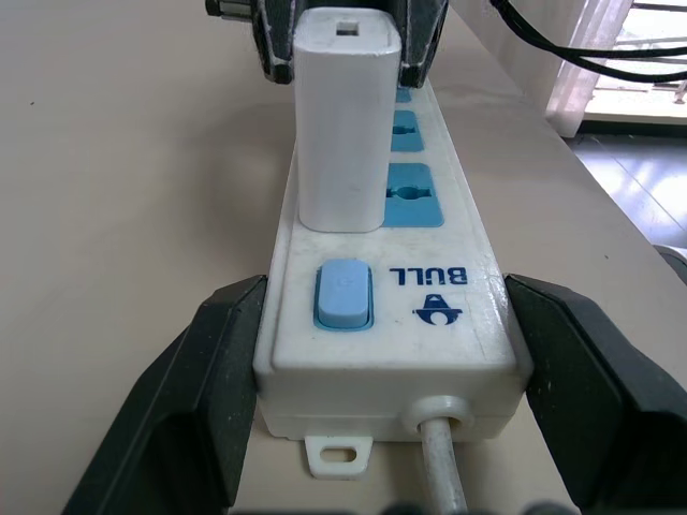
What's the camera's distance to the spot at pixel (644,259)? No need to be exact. roughly 151 mm
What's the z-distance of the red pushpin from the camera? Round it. not in the image
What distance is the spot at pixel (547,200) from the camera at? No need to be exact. roughly 178 mm
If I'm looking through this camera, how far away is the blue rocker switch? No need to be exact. roughly 90 mm
